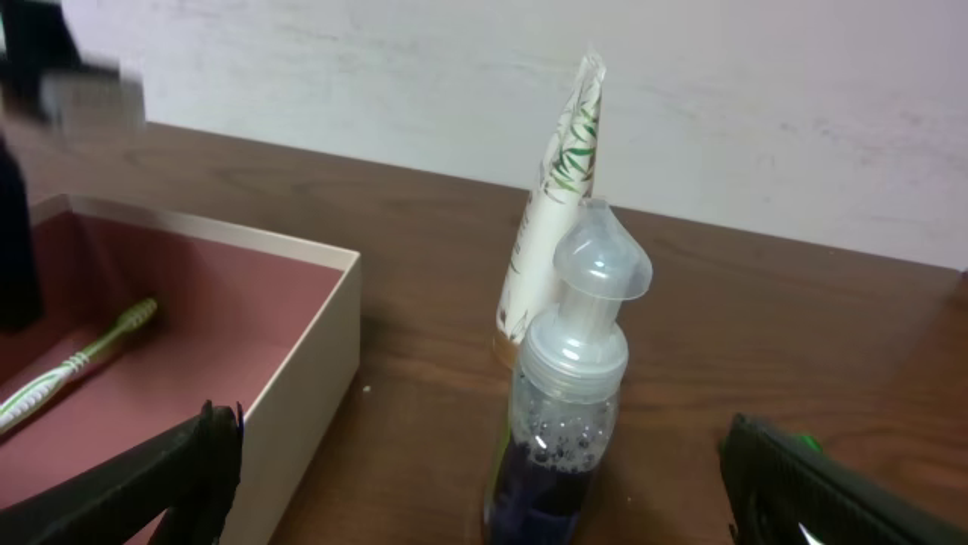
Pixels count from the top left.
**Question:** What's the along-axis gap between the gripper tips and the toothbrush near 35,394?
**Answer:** approx. 0.133 metres

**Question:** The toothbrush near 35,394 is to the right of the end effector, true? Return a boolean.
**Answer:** false

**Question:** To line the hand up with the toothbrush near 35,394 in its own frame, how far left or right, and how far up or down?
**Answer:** 0.236 metres left and 0.095 metres down

